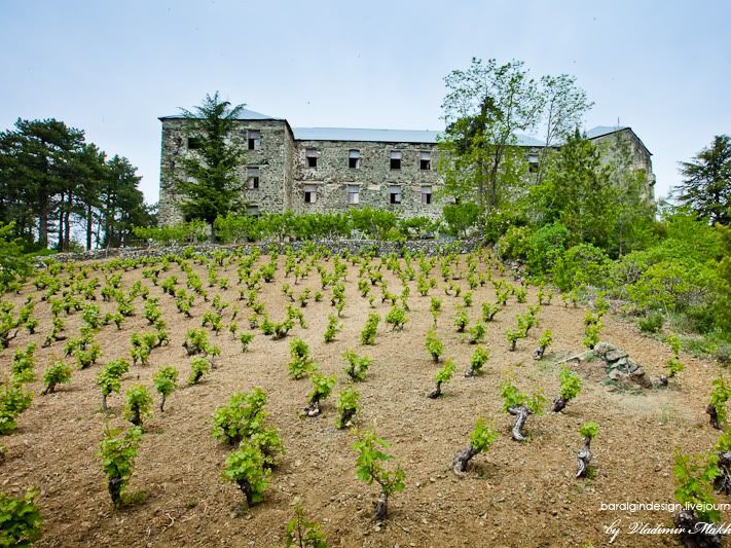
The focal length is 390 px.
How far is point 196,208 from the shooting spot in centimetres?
2466

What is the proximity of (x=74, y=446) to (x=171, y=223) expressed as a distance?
27.7 meters

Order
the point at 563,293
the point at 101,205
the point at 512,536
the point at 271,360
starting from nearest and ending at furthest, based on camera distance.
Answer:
1. the point at 512,536
2. the point at 271,360
3. the point at 563,293
4. the point at 101,205

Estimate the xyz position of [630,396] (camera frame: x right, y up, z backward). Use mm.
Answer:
(3942, -1815, -5650)

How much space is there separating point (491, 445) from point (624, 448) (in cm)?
146

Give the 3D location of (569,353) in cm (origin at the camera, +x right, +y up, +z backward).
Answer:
(390, -151, -732)

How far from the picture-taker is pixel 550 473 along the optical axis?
3.88m

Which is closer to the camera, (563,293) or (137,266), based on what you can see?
(563,293)

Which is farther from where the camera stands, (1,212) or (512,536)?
(1,212)

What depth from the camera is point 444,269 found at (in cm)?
1598

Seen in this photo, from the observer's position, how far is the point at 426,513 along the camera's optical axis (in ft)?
11.4

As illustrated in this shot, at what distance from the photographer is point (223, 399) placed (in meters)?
6.19

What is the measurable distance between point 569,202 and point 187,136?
27.0 meters

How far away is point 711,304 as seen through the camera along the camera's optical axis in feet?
29.8

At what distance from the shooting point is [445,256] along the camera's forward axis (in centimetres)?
2017

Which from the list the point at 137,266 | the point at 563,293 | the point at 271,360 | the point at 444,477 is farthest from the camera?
the point at 137,266

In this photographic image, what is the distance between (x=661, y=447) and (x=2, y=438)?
26.5ft

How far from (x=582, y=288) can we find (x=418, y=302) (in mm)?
5306

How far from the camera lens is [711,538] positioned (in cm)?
285

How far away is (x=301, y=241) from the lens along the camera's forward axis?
2266 cm

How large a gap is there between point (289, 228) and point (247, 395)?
719 inches

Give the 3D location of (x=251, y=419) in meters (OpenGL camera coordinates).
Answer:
(-1.37, -1.76, -4.76)
